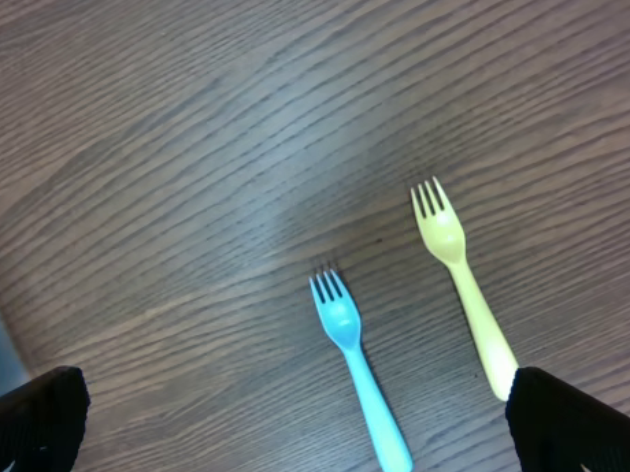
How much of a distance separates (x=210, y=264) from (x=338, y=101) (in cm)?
13.8

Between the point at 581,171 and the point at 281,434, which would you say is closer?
the point at 581,171

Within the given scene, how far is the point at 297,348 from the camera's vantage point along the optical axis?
31.0 cm

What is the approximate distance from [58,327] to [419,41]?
31.7 cm

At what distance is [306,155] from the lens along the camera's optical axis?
0.291 m

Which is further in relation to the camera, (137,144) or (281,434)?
(281,434)

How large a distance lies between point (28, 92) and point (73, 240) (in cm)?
10.5

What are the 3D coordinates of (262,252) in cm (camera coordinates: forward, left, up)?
(30.1, 3.6, -1.1)

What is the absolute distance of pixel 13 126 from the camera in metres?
0.292

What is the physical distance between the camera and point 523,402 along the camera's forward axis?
0.301 feet

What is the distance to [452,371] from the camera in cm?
31.0

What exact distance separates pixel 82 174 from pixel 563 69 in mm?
320

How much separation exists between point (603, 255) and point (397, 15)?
0.203m

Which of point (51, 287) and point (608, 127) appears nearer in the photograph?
point (608, 127)

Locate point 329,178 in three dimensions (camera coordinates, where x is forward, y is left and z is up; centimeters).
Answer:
(29.3, -0.9, 3.8)

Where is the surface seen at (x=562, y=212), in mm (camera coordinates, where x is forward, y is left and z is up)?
(293, -159, 15)

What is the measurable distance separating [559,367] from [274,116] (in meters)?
0.254

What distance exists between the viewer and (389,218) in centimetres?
29.6

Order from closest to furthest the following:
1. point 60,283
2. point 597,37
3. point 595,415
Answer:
point 595,415, point 597,37, point 60,283

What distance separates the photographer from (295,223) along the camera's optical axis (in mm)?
298

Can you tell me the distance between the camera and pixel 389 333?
1.007 feet

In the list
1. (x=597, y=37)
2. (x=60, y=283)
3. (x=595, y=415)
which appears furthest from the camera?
(x=60, y=283)

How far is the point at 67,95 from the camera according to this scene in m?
0.288
